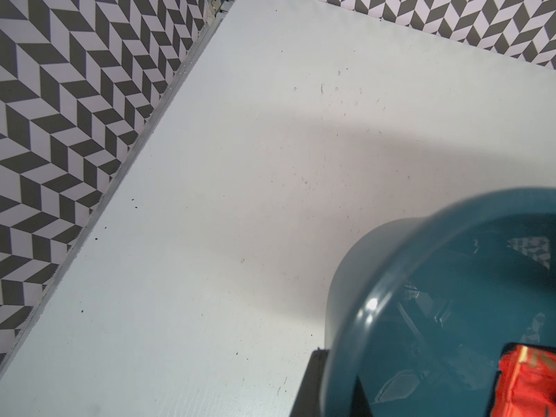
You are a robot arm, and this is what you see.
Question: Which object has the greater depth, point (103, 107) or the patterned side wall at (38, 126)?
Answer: point (103, 107)

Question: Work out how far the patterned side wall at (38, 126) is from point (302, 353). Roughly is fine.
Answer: 35 centimeters

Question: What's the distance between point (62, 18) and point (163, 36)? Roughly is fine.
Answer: 12 centimeters

